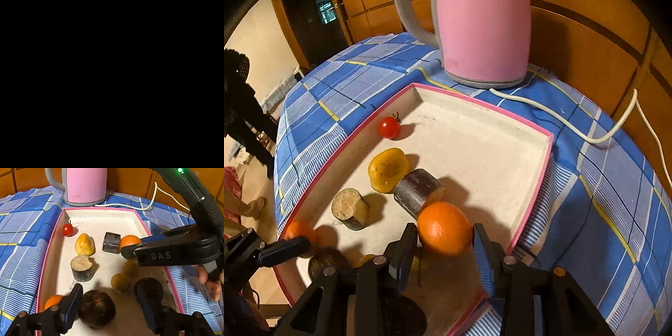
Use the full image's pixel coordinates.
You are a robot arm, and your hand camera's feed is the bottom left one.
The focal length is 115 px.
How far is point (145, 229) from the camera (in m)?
0.238
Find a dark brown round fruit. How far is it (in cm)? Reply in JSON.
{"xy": [97, 310], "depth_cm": 11.1}
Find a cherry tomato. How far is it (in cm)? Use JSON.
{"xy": [67, 230], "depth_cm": 21.5}
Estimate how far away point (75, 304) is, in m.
0.086
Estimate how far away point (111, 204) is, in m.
0.330
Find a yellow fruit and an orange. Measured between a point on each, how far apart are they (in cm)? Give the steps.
Yellow fruit: at (84, 245), depth ≈ 18.7 cm
Orange: at (129, 241), depth ≈ 18.3 cm
Gap in the image plane ≈ 7.4 cm
Depth gap = 18.7 − 18.3 = 0.4 cm
Total distance = √(gap in the image plane² + depth gap²) = √(7.4² + 0.4²) = 7.4 cm
